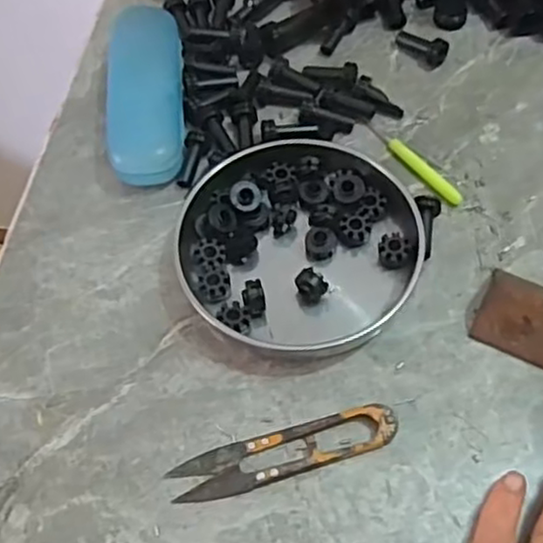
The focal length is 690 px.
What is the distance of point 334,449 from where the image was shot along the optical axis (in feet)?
1.162

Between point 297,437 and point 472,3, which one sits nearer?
point 297,437

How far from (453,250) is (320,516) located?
7.03 inches

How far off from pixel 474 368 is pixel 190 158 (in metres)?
0.222

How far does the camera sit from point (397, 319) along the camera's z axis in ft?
1.302

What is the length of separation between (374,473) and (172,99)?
0.271m

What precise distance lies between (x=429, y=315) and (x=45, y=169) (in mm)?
271

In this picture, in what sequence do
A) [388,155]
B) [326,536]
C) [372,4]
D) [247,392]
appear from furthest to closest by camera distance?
[372,4]
[388,155]
[247,392]
[326,536]

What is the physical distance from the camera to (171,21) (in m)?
0.504

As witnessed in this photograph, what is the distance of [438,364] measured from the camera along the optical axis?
380 mm

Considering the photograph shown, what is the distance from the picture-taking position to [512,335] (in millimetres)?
377

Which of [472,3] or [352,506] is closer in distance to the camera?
[352,506]

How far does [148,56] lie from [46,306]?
18.6 centimetres

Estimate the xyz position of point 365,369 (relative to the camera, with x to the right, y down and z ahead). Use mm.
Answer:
(52, 54, 380)

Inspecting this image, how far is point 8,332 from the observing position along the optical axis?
0.402 metres

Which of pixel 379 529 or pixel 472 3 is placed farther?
pixel 472 3

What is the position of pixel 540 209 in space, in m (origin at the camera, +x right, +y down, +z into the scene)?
(0.168, -0.039, 0.430)

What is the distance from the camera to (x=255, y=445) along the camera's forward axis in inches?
13.99

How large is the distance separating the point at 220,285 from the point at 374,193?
0.110 meters

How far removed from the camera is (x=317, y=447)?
0.354m

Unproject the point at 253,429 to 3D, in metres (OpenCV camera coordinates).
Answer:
(-0.009, 0.083, 0.363)

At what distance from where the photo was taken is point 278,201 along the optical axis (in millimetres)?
427

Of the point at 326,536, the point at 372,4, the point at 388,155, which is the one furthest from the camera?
the point at 372,4
